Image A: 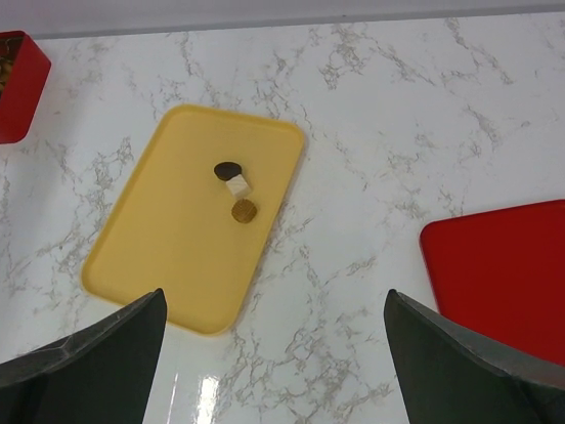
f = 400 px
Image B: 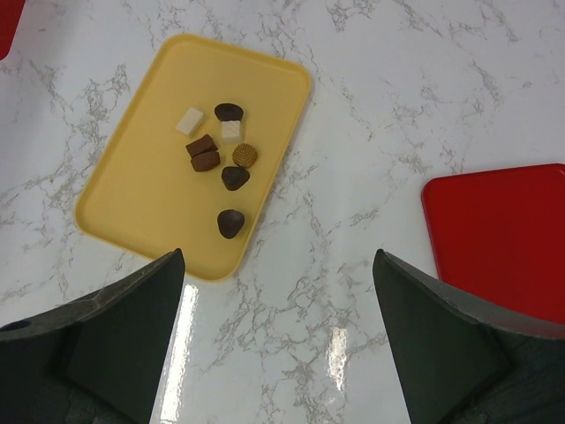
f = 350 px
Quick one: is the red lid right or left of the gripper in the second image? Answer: right
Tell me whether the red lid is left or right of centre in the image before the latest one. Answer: right
